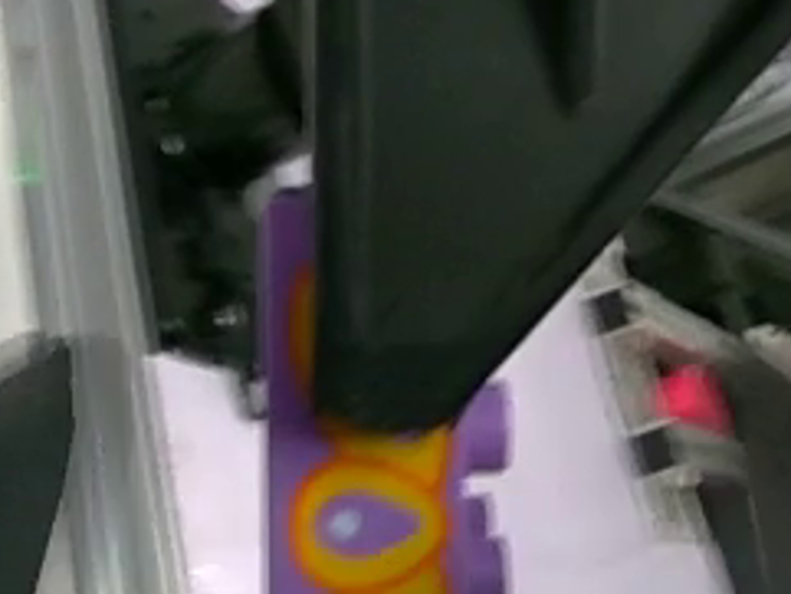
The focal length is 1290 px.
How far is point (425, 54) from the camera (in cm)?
11.1
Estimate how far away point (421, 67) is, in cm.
11.1
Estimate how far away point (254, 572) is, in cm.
47.2
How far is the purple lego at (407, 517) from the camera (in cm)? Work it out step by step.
Physical size ≈ 2.2 cm
Opposite edges: (267, 520), (490, 516)
Apparent size = √((490 − 267)² + (520 − 516)²) = 223 px
Distance = focal length × physical size ÷ apparent size = 1290 × 2.2 ÷ 223 = 12.7 cm
